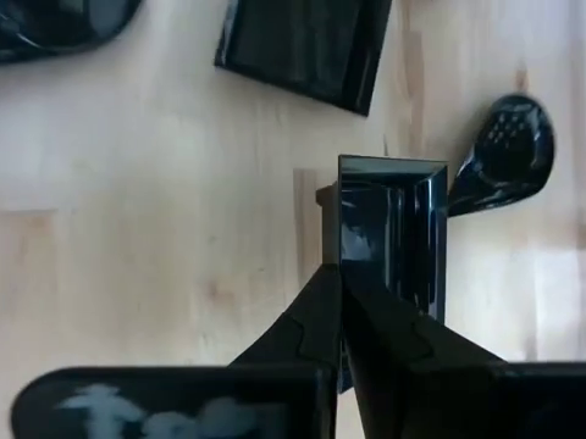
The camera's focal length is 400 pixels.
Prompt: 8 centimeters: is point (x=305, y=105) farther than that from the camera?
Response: yes

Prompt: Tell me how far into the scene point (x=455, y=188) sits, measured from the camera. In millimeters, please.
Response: 176 millimeters

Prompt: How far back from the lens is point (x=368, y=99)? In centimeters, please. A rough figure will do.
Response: 16 centimeters

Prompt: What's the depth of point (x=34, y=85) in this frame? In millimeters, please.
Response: 139 millimeters

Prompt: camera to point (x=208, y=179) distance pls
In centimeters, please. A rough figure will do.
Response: 16 centimeters

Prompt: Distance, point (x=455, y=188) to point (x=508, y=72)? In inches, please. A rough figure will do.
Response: 3 inches

